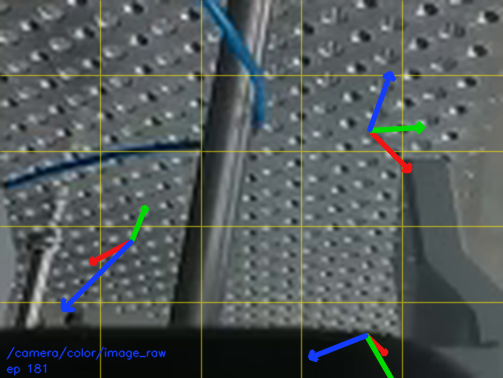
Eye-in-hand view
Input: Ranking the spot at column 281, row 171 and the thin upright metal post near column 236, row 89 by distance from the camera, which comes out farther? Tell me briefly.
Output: My answer is the spot at column 281, row 171.
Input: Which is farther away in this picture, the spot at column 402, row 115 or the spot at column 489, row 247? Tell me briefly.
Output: The spot at column 489, row 247 is deeper.
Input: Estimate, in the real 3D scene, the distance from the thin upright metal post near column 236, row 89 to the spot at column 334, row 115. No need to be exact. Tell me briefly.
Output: Roughly 17 centimetres in a straight line.
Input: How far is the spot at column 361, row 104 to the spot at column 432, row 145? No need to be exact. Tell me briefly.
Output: About 4 centimetres apart.
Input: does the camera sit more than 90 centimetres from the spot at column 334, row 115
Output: no
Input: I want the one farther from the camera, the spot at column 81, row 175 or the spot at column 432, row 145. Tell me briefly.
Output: Farther: the spot at column 81, row 175
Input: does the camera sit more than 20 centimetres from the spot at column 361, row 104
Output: yes
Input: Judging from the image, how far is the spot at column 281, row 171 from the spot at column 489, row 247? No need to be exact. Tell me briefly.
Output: ~11 centimetres
